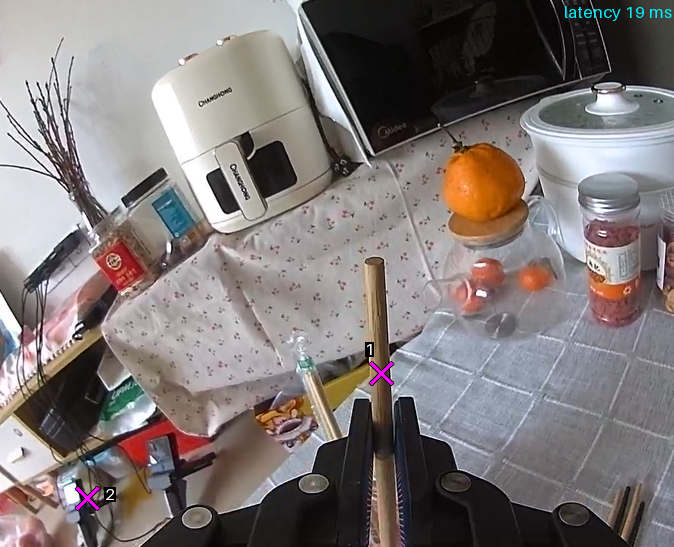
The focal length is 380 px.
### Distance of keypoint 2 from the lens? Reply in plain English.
Its depth is about 76.8 cm.

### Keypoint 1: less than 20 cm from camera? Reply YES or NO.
YES

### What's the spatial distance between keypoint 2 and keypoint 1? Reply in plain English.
Just about 115.1 cm.

